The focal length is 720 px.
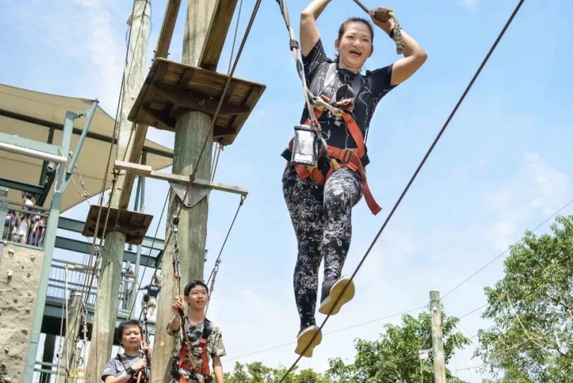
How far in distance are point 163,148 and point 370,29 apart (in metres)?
12.8

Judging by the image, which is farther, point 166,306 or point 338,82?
point 166,306

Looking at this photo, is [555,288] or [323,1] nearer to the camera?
[323,1]

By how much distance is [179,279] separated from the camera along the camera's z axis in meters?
4.80

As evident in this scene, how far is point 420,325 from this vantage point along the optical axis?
2342cm

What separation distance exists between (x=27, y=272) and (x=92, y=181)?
8.20 metres

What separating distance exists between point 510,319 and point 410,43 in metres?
18.5

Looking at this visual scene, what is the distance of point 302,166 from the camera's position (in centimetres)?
365

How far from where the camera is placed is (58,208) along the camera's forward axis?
11.0m

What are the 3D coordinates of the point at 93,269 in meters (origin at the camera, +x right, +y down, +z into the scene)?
(-2.33, 0.94, 8.79)

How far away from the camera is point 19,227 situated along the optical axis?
36.2ft

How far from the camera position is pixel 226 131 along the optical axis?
19.3ft

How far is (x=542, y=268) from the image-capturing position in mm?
20722

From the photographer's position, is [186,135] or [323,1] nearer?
[323,1]

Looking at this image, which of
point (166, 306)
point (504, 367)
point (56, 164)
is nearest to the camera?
point (166, 306)

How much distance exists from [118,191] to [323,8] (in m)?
6.17

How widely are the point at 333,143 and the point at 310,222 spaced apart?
0.41 m

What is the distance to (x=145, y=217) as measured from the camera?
9390 mm

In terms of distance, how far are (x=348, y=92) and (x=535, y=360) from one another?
1789 cm

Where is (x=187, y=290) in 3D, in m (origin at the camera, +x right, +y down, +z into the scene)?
(-0.63, 0.63, 4.58)

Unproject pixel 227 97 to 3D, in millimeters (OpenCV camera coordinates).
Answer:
(-461, -734, 5679)

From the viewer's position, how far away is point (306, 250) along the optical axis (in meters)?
3.67

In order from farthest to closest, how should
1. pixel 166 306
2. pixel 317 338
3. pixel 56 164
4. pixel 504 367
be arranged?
pixel 504 367, pixel 56 164, pixel 166 306, pixel 317 338
